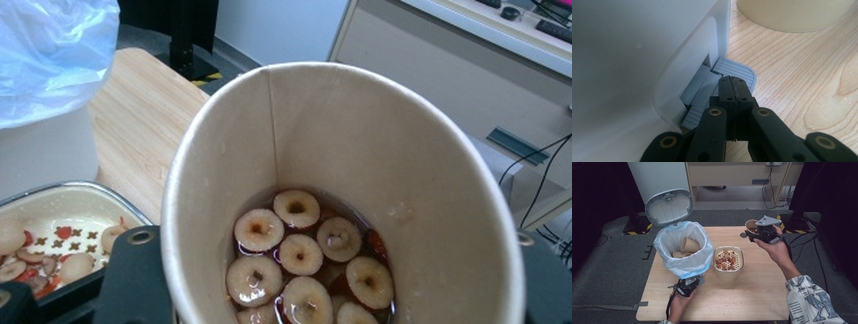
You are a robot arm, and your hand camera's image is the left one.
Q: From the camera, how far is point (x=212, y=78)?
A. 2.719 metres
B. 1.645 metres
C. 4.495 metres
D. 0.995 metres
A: B
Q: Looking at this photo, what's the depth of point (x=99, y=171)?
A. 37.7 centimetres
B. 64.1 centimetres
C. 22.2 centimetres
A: A
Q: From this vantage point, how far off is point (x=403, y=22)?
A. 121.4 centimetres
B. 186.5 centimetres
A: A
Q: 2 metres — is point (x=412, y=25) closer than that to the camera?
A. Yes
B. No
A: A
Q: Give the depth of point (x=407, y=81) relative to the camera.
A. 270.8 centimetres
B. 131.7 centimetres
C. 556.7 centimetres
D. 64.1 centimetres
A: B
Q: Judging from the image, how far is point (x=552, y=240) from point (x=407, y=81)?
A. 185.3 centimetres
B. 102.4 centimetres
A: B
